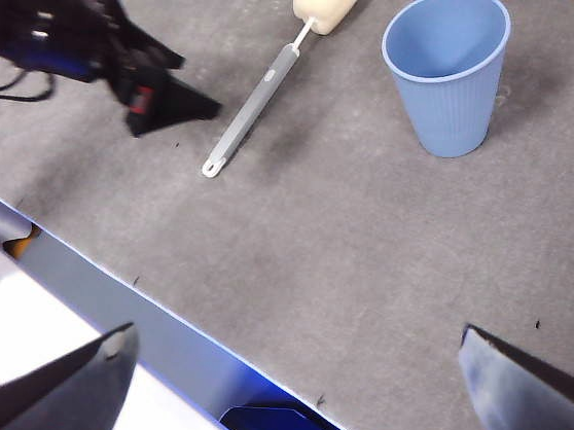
Which side should I shove the cup from, left or right, so it slides out of the frame across the closer side edge?
Left
Tapping the sponge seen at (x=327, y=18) on its left side as the camera sees it: will that move the sponge away from the cup?
No
